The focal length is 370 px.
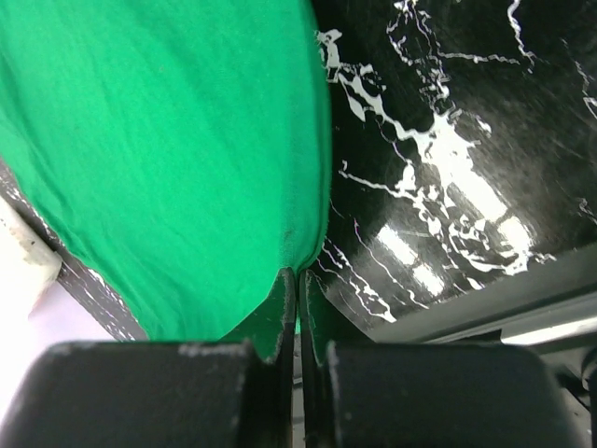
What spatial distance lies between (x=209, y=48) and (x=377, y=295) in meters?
0.222

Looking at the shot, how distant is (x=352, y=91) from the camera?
21.4 cm

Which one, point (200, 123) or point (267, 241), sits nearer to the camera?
point (200, 123)

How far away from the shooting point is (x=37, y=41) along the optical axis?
352 millimetres

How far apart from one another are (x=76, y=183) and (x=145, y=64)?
26.5 cm

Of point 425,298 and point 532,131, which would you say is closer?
point 532,131

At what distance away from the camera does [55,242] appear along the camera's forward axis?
674 mm

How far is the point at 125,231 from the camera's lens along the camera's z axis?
0.477 meters

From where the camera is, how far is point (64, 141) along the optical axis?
0.431 meters

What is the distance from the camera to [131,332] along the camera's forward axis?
2.413 feet

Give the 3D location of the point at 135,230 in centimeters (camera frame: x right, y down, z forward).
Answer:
(-21.0, 0.3, 45.9)

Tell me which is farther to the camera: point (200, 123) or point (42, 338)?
point (42, 338)

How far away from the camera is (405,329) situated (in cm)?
30.3

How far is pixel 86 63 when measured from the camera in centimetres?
32.9

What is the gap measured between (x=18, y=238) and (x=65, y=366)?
808 mm

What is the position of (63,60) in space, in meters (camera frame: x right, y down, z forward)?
(-0.228, -0.161, 0.346)

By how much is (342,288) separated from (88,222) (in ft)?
1.353

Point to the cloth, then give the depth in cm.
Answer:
(167, 150), 33.6 cm
